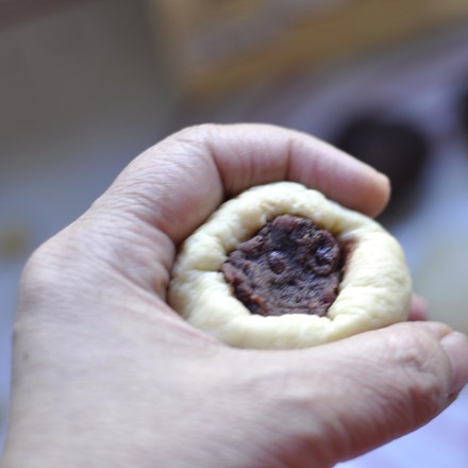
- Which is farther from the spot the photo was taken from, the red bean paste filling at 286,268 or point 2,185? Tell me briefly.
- Point 2,185 is farther.
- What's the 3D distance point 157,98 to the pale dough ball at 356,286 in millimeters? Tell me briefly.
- Around 278 mm, point to point.
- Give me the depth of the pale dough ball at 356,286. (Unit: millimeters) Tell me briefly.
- I'd estimate 264 mm.
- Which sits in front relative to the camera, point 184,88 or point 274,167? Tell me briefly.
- That's point 274,167.
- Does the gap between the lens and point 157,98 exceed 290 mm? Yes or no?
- yes
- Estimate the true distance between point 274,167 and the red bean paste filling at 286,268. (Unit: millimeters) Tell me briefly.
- It comes to 34 mm.
